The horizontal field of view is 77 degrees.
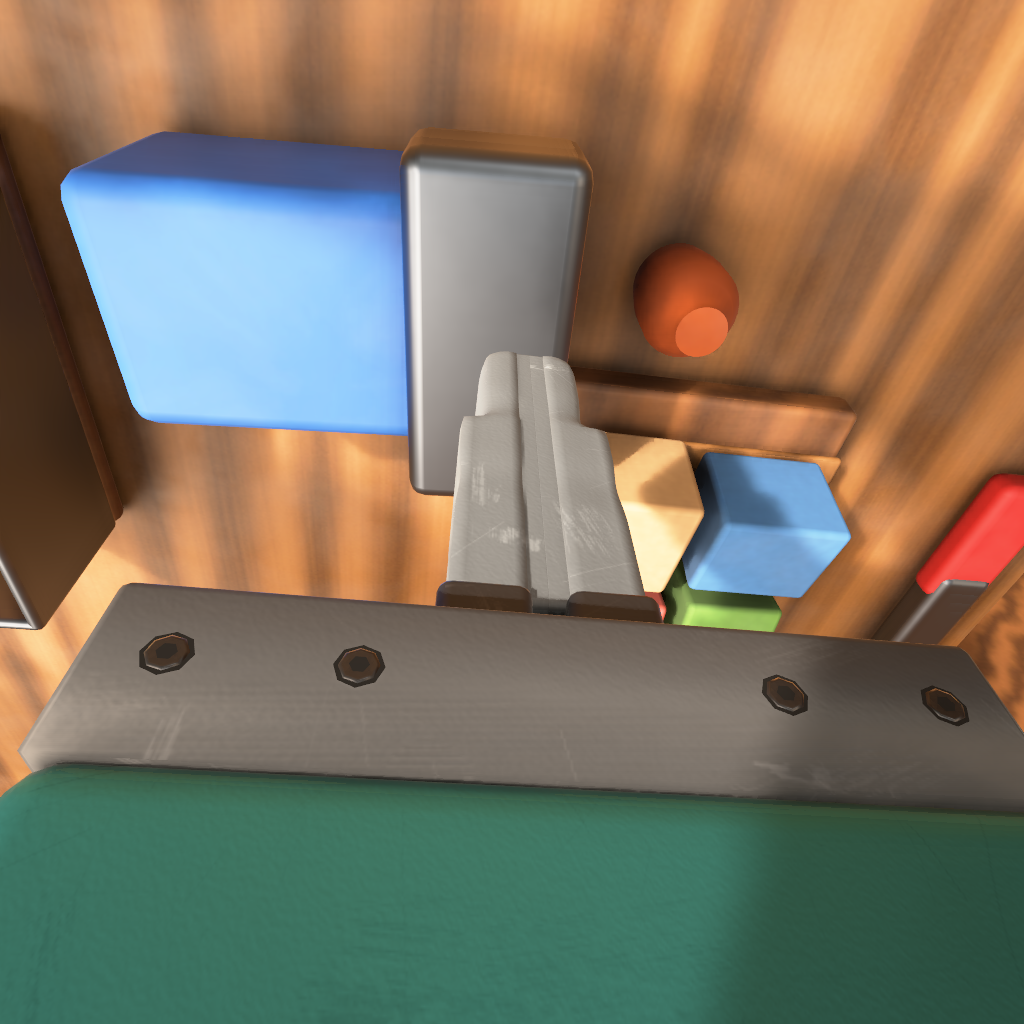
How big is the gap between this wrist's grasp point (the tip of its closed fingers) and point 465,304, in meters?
0.045

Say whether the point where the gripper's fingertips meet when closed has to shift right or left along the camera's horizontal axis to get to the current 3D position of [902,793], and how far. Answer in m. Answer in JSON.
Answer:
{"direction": "right", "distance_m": 0.034}

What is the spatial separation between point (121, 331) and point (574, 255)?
0.457 feet

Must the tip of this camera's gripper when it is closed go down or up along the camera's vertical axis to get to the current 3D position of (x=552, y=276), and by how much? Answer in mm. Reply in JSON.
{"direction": "up", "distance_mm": 40}

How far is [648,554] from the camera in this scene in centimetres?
26.6

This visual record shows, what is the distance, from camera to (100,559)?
0.351 meters

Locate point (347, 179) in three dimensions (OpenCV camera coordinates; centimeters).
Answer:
(-4.8, -9.6, 18.4)

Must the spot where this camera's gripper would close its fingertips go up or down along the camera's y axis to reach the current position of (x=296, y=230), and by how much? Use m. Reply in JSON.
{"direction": "up", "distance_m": 0.054}

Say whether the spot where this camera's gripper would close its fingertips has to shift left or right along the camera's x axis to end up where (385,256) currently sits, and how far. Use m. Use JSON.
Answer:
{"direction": "left", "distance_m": 0.038}

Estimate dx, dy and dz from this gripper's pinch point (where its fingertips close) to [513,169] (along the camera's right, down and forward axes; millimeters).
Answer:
(-2, -60, 6)

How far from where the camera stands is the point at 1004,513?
31.9 centimetres

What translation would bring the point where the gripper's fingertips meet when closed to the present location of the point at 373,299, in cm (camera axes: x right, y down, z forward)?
(-4.3, -3.9, 3.9)

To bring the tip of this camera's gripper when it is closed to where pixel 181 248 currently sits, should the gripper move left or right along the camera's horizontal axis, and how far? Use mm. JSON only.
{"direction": "left", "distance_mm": 95}

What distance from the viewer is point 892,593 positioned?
38.1 cm

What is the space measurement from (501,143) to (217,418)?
12.7 centimetres

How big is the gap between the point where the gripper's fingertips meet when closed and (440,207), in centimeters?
5.8

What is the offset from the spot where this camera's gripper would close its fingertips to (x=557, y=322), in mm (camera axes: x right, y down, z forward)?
(11, -30, 31)

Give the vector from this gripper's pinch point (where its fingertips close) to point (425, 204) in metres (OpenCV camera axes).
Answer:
(-0.024, -0.053, 0.010)

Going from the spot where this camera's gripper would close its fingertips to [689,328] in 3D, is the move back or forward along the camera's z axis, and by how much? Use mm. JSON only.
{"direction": "forward", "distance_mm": 68}

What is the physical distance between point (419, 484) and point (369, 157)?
0.355 feet
